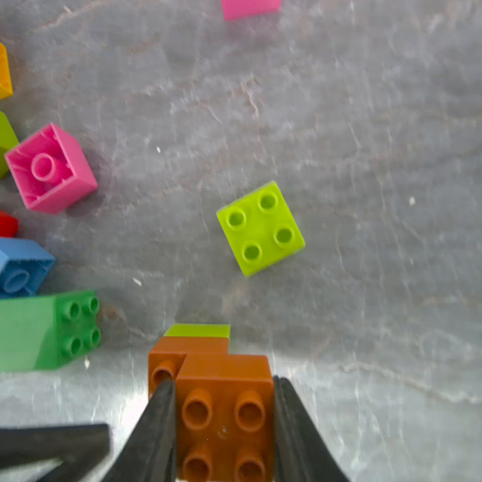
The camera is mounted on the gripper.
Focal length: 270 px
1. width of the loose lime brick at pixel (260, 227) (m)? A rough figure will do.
0.03 meters
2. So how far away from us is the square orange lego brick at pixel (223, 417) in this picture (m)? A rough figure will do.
0.08 meters
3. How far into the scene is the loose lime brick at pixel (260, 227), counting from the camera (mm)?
126 millimeters
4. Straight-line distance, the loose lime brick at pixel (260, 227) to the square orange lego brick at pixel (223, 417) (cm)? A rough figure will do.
7 centimeters
